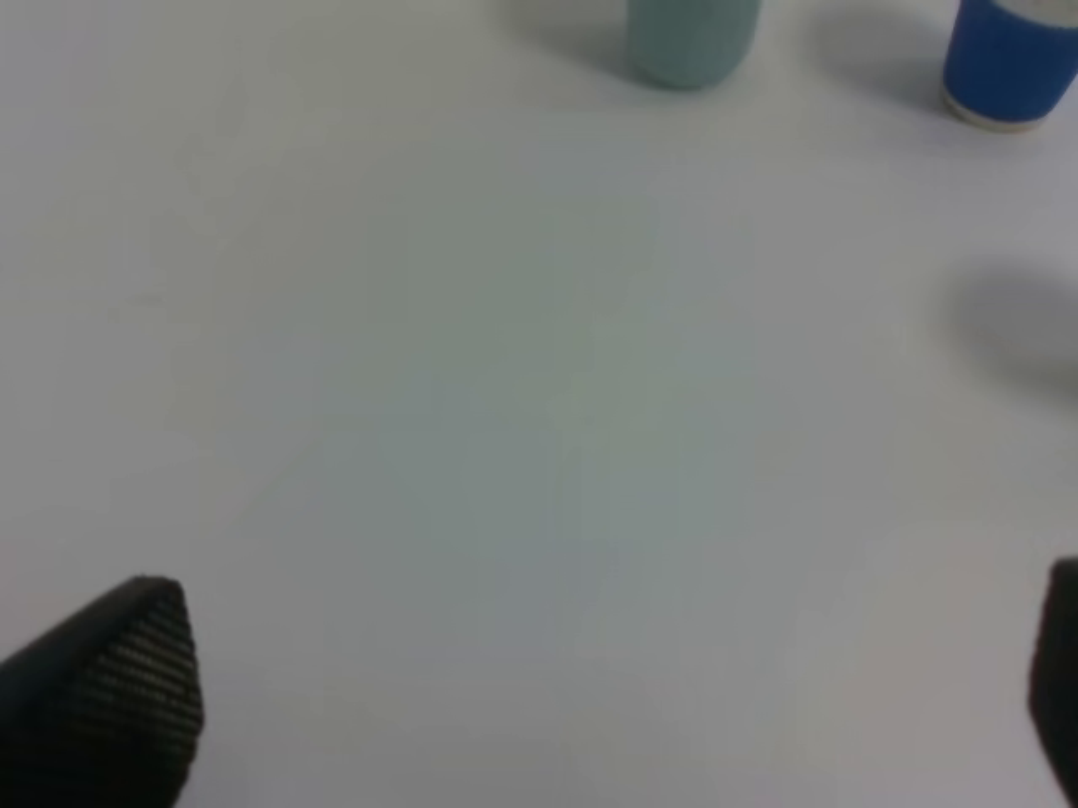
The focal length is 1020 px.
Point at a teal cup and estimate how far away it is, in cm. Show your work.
Position in the image: (689, 37)
Edges: (625, 45), (750, 45)
Apparent span = 750 - 625 = 125 px
True span ≈ 5.5 cm
Depth = focal length · true span / apparent span = 1020 · 5.5 / 125 = 44.9 cm
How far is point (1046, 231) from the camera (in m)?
0.42
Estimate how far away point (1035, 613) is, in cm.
30.9
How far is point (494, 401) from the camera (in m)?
0.36
